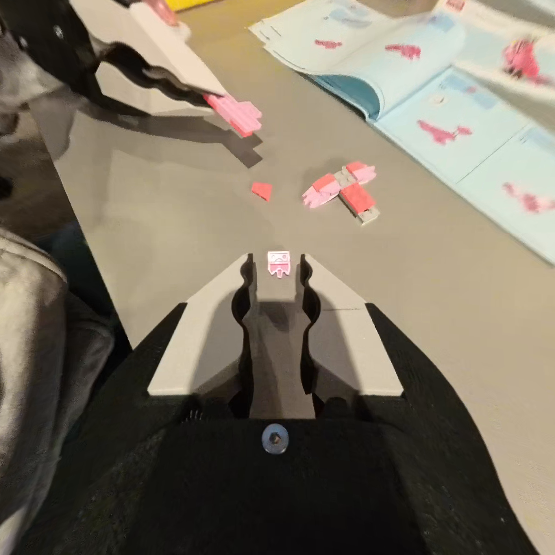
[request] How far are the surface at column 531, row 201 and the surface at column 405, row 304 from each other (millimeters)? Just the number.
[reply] 148
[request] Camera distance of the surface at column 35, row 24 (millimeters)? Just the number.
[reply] 159
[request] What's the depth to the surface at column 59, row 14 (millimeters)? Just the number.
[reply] 150
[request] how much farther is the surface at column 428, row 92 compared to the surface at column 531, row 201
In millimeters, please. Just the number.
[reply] 42
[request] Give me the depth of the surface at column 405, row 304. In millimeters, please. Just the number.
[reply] 165
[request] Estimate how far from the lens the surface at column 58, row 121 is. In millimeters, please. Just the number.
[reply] 223
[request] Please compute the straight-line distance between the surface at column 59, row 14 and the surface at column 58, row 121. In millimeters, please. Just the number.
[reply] 103
